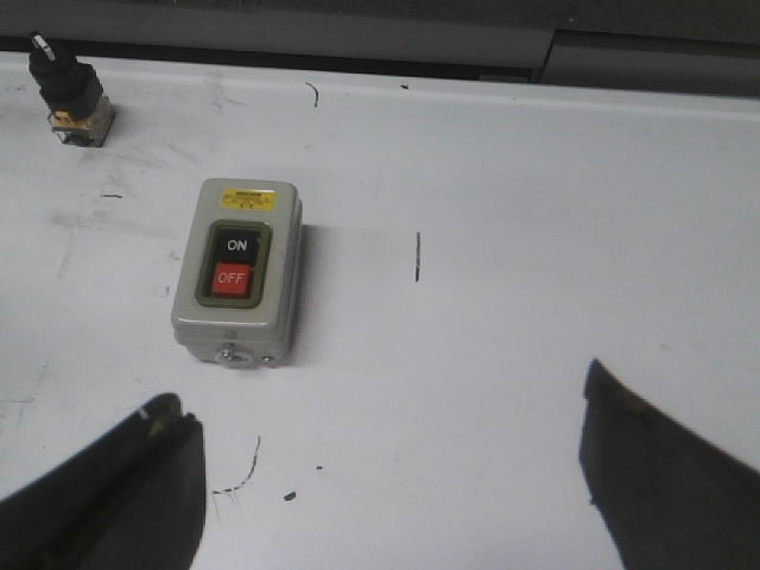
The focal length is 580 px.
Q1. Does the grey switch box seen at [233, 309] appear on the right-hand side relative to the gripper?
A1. Nope.

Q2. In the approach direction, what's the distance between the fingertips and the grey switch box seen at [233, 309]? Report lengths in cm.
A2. About 17.5 cm along the axis.

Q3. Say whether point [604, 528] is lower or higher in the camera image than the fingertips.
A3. In the camera image, point [604, 528] appears lower than the fingertips.

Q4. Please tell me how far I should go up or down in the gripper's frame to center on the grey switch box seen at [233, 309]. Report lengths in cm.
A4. The gripper should go 5.2 cm down.

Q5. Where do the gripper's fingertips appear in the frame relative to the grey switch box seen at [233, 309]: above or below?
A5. In the frame, the gripper's fingertips are below the grey switch box seen at [233, 309].

